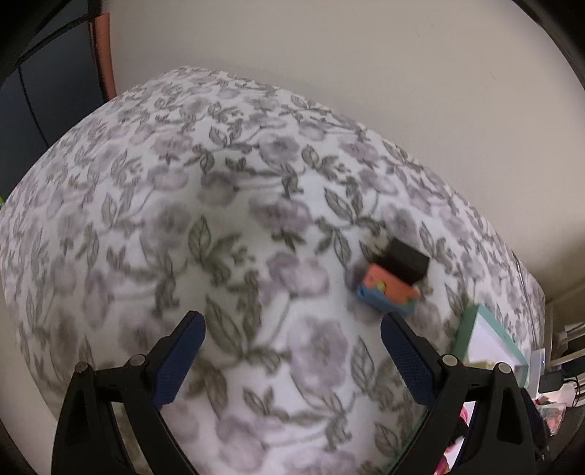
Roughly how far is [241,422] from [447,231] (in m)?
0.378

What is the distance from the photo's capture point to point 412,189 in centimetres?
32.4

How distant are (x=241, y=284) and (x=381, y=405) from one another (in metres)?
0.193

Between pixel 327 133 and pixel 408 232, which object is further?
pixel 327 133

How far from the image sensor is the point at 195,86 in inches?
15.06

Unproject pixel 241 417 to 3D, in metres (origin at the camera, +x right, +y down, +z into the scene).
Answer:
(-0.044, 0.148, 0.157)

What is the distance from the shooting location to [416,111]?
1.036ft

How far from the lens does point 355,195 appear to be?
28.9 cm

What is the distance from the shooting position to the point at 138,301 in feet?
0.600

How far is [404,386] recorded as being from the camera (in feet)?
0.621

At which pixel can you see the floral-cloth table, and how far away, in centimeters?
(183, 237), 22.2 centimeters

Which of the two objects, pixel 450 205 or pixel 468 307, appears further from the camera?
pixel 450 205

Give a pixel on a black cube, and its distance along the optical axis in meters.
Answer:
(407, 260), 0.213 meters

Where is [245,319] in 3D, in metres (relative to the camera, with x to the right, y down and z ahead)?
(-0.042, 0.063, 0.199)

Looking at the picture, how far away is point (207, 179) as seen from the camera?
0.262 metres

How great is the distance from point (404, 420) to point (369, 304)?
0.146 m

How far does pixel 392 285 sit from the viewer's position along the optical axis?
8.58 inches

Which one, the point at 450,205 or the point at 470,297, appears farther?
the point at 450,205

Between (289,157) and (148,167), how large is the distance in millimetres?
205
